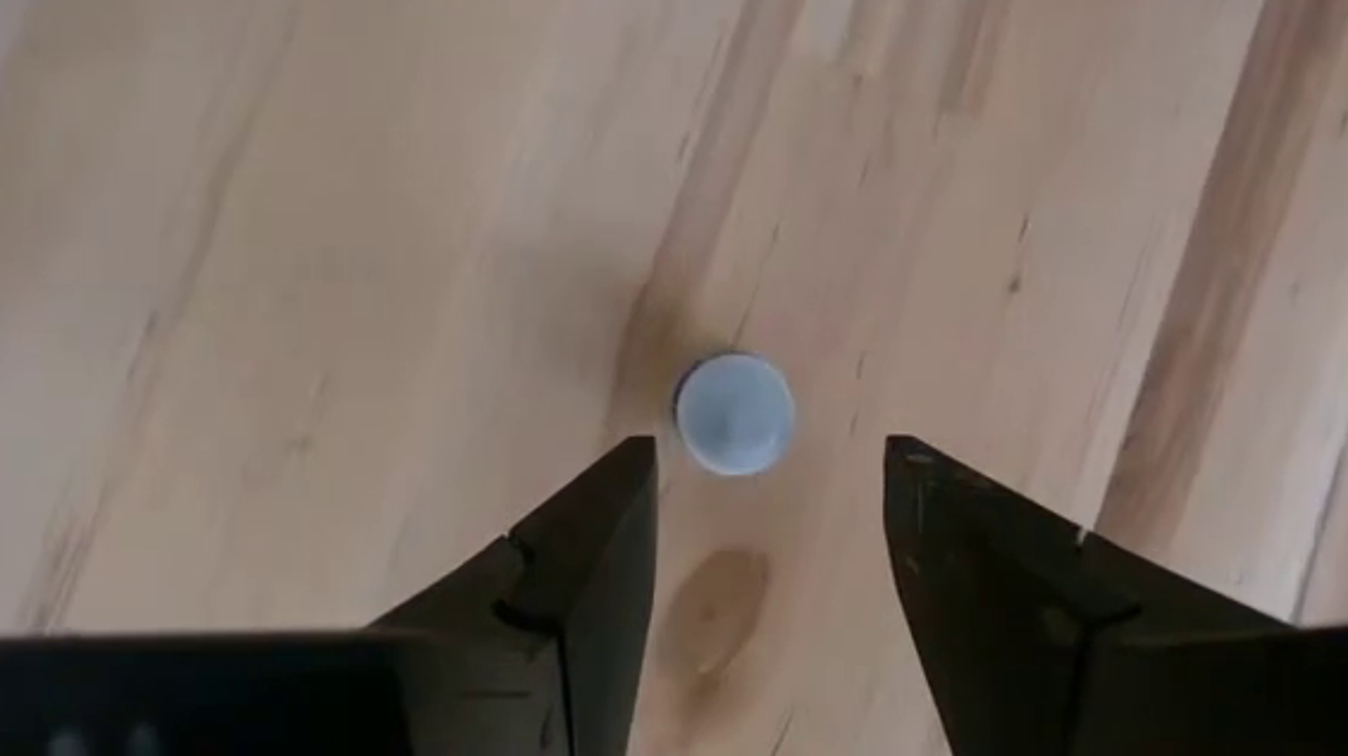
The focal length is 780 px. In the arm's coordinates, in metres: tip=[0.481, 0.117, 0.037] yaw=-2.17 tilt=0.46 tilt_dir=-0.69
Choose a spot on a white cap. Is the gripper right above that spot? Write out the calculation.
White cap: pixel (736, 411)
Spot straight below the gripper: (762, 457)
Gap right in the picture ≈ -0.004 m
Gap up in the picture ≈ 0.007 m
Picture right, in the arm's axes = (cos(yaw), sin(yaw)) = (cos(-2.17), sin(-2.17)) = (-0.564, -0.826)
Picture up, in the arm's axes = (-sin(yaw), cos(yaw)) = (0.826, -0.564)
Move = gap right × picture right + gap up × picture up = -0.004 × (-0.564, -0.826) + 0.007 × (0.826, -0.564) = (0.008, -0.001) m
Goal = tip + move = (0.481, 0.117) + (0.008, -0.001) = (0.489, 0.116) m
Distance to move = √(0.008² + (-0.001)²) = 0.008 m
Lined up (within 0.02 m)? 0.008 < 0.02, so yes
